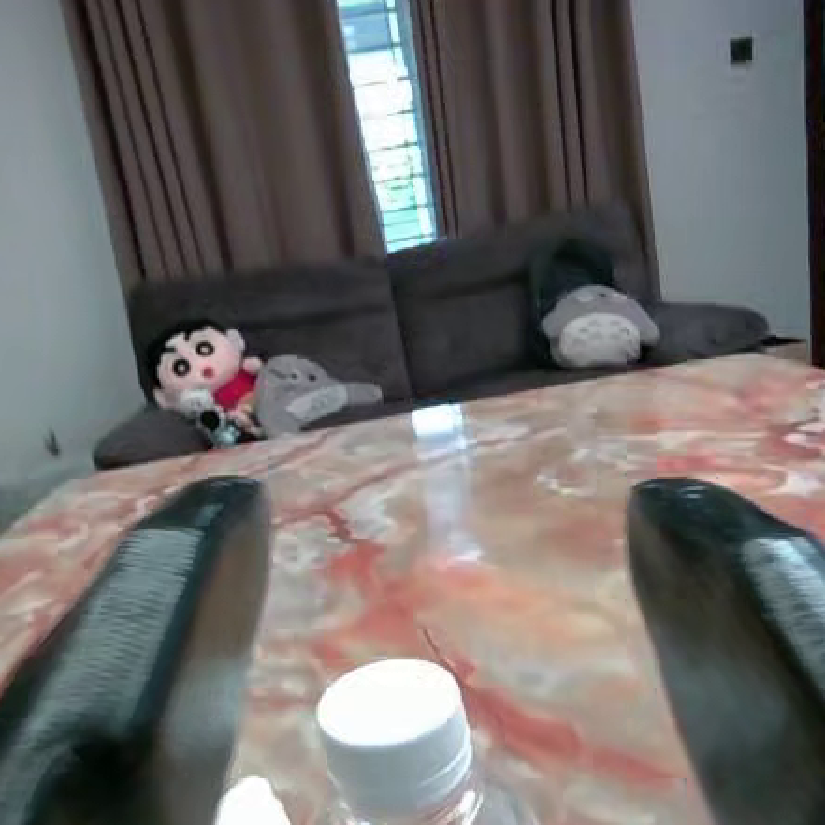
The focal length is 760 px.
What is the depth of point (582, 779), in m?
0.305
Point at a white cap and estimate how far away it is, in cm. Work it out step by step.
Location: (393, 715)
Endpoints: (378, 663), (413, 811)
Apparent size = sqrt((413 - 378)^2 + (811 - 663)^2) = 152 px
True size ≈ 2.9 cm
Depth = focal length * true size / apparent size = 760 * 2.9 / 152 = 14.5 cm
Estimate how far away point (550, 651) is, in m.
0.393
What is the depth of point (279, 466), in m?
0.813
